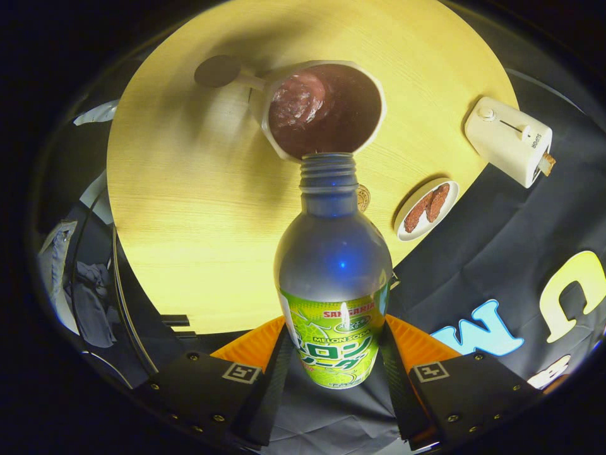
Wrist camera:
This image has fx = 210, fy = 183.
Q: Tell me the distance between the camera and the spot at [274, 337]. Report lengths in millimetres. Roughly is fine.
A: Around 107mm.
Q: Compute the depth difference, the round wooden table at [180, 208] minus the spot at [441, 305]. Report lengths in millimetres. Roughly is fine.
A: Around -333mm.
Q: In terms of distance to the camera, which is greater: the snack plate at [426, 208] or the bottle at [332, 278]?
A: The snack plate.
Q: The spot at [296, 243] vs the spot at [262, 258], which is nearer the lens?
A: The spot at [296, 243].
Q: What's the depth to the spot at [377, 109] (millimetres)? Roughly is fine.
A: Around 107mm.
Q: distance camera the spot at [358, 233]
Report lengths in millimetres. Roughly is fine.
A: Around 88mm.
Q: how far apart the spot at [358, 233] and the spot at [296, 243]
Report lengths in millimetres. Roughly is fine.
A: Around 28mm.
